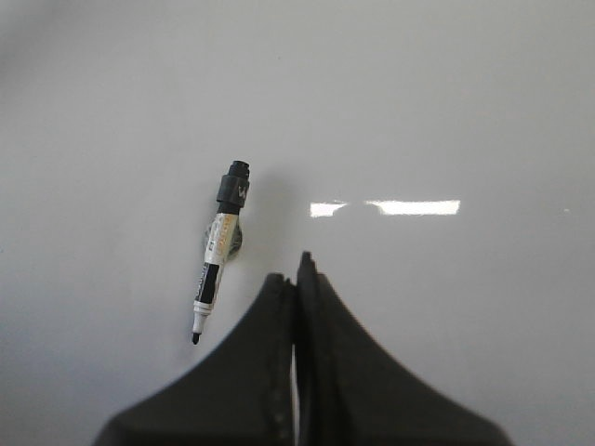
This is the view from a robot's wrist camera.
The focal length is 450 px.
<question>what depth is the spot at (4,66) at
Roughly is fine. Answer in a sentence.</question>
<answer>The spot at (4,66) lies at roughly 37cm from the camera.</answer>
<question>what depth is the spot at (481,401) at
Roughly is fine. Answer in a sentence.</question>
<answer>The spot at (481,401) lies at roughly 36cm from the camera.</answer>
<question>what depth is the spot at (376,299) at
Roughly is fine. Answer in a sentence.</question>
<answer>The spot at (376,299) lies at roughly 36cm from the camera.</answer>
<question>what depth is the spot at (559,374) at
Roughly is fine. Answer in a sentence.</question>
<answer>The spot at (559,374) lies at roughly 36cm from the camera.</answer>
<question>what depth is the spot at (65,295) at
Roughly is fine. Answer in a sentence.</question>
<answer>The spot at (65,295) lies at roughly 36cm from the camera.</answer>
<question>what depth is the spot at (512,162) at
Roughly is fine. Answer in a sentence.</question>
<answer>The spot at (512,162) lies at roughly 38cm from the camera.</answer>
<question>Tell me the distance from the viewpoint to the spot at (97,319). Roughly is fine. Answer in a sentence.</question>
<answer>In camera coordinates, the spot at (97,319) has a depth of 35cm.</answer>
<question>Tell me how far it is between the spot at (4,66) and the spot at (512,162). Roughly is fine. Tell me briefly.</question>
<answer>Straight-line distance, the spot at (4,66) to the spot at (512,162): 42cm.</answer>
